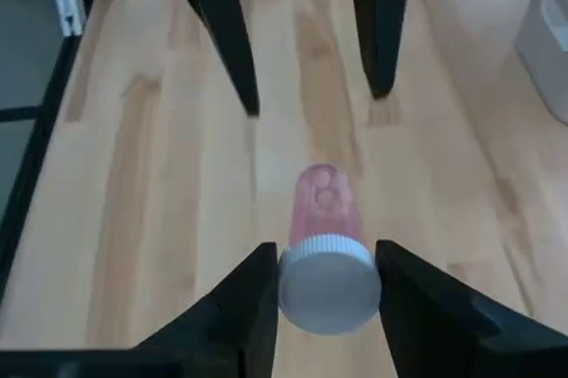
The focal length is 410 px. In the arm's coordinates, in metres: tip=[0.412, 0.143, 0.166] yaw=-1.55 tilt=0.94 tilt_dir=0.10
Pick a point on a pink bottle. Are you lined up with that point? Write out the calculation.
Pink bottle: pixel (325, 242)
Going straight down, the gripper lands at: (335, 263)
Error right in the image: about -0.002 m
Error up in the image: about -0.001 m
Image right, in the arm's axes = (cos(yaw), sin(yaw)) = (cos(-1.55), sin(-1.55)) = (0.021, -1.000)
Image up, in the arm's axes = (-sin(yaw), cos(yaw)) = (1.000, 0.021)
Move = error right * image right + error up * image up = -0.002 * (0.021, -1.000) + (-0.001) * (1.000, 0.021) = (-0.001, 0.002) m
Goal = tip + move = (0.412, 0.143) + (-0.001, 0.002) = (0.411, 0.145) m
Length of the move = sqrt((-0.001)^2 + 0.002^2) = 0.002 m
Lined up (within 0.02 m)? 0.002 < 0.02, so yes
